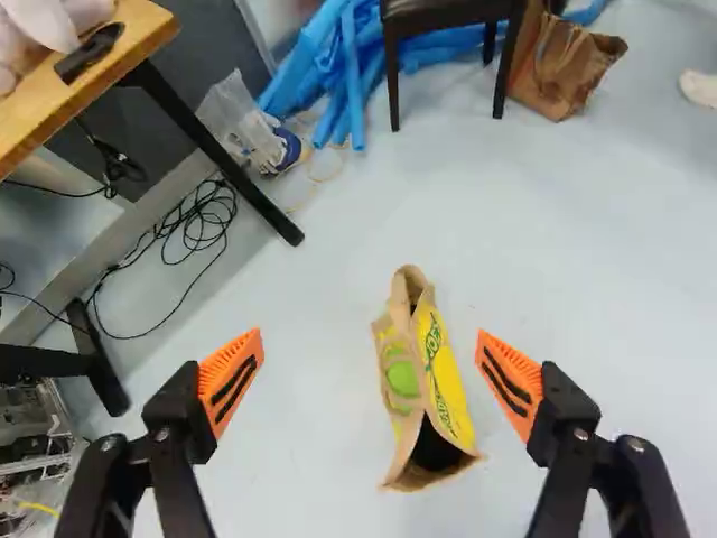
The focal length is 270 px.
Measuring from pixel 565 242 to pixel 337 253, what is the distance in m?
0.788

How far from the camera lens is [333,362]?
34.83 inches

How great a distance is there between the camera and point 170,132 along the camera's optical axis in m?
1.056

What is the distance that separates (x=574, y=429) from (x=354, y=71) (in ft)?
4.431

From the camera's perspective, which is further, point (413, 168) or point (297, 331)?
point (413, 168)

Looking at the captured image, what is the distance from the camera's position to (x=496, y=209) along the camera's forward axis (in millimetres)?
972

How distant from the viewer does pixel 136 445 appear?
0.104m

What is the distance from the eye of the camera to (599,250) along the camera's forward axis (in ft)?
2.842

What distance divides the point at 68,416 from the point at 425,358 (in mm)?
1290

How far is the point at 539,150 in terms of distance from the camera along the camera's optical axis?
102.5 cm

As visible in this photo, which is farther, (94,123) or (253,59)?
(253,59)

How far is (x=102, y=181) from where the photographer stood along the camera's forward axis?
993mm

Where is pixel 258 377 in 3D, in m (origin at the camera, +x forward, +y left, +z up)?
(0.910, 0.378, -0.330)

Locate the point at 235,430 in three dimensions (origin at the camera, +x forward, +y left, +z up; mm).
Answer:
(865, 434, -491)

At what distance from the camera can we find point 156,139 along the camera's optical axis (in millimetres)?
1031

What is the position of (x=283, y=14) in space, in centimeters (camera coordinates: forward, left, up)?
(104.1, 33.9, 106.5)

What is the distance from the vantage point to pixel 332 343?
90.6 centimetres

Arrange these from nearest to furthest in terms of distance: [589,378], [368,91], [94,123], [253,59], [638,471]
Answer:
1. [638,471]
2. [589,378]
3. [94,123]
4. [253,59]
5. [368,91]

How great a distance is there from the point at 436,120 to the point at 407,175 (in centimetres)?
31.1

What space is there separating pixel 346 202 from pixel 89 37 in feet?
2.542

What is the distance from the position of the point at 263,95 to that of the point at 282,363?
1128mm

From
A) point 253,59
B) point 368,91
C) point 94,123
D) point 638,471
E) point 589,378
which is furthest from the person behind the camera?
point 368,91

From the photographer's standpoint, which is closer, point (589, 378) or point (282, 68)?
point (589, 378)
